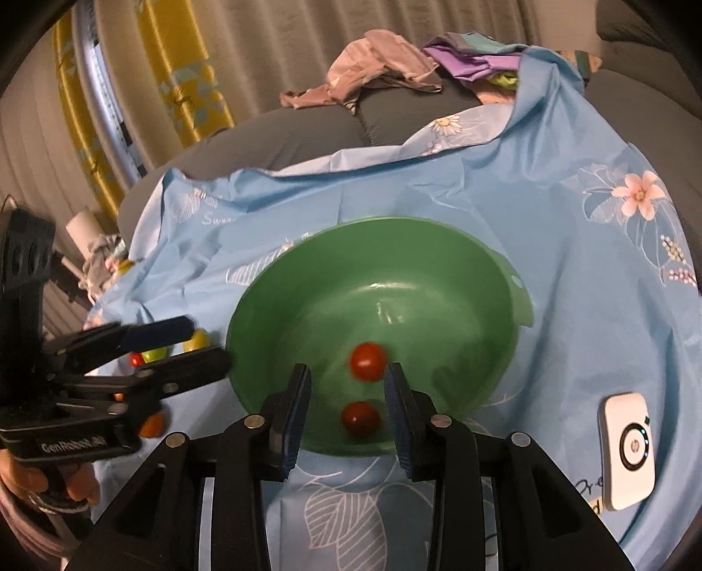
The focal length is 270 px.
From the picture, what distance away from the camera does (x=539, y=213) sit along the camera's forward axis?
32.9 centimetres

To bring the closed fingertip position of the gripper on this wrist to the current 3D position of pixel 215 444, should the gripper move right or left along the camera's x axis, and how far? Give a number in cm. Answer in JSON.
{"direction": "left", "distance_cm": 4.3}

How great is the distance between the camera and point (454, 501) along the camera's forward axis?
4.7 cm

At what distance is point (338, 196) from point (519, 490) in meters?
0.50

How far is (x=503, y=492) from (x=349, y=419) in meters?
0.14

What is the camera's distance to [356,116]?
0.49m

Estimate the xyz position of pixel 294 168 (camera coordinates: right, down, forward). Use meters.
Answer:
(-0.118, -0.280, 0.519)

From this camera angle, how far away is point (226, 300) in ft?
1.12

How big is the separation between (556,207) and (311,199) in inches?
18.05

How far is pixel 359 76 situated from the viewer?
419mm

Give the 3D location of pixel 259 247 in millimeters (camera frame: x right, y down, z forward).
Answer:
(-148, -87, 420)

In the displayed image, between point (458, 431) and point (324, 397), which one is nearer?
point (458, 431)

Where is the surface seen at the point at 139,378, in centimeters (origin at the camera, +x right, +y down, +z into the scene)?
(-8.9, 3.3, 8.6)

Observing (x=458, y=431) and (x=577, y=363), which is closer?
(x=458, y=431)

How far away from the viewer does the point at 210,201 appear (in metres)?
0.56

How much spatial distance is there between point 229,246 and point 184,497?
1.563 feet

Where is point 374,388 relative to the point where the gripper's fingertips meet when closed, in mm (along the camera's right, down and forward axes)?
(19, 35, 83)

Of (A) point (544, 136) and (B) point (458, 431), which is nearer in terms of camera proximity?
(B) point (458, 431)

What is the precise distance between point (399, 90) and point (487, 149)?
0.24m

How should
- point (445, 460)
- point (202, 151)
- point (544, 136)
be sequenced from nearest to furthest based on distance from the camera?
1. point (445, 460)
2. point (544, 136)
3. point (202, 151)

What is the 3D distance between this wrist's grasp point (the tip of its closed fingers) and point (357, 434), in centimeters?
7.5

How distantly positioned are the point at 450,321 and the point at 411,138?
0.40m

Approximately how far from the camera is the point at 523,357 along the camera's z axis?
190mm

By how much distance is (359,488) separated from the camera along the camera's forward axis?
15.6 centimetres

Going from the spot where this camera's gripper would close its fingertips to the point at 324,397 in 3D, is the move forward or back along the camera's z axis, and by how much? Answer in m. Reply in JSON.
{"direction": "forward", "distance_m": 0.085}

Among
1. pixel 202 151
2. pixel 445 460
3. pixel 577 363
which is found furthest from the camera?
pixel 202 151

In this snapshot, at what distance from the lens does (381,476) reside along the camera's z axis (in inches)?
6.30
